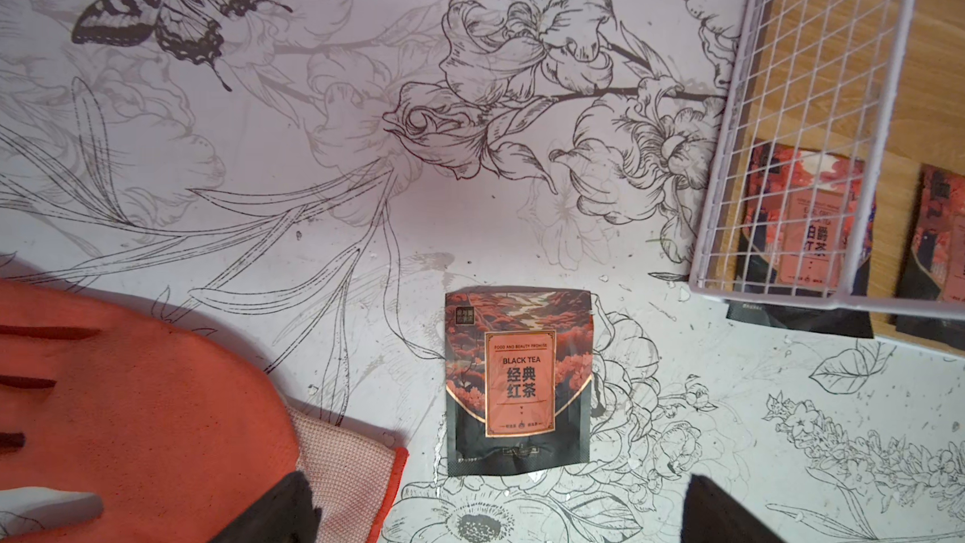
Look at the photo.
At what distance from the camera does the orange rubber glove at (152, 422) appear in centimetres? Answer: I'd estimate 16.7 centimetres.
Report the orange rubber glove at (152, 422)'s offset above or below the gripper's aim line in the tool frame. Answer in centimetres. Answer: It's 4.0 centimetres down in the gripper's frame.
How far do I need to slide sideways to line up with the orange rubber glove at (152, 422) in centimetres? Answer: Around 15.2 centimetres to the left.
